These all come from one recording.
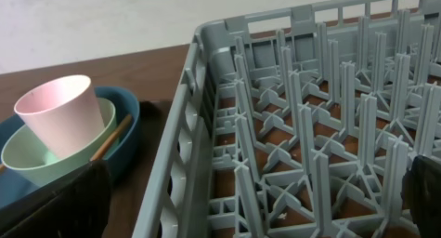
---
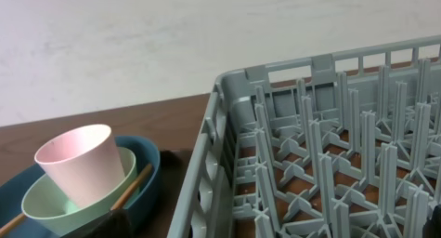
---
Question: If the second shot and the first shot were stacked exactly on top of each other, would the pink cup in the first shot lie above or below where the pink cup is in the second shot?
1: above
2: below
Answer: 1: above

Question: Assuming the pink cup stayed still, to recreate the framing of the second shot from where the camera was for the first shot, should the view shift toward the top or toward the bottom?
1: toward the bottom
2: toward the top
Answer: 2: toward the top

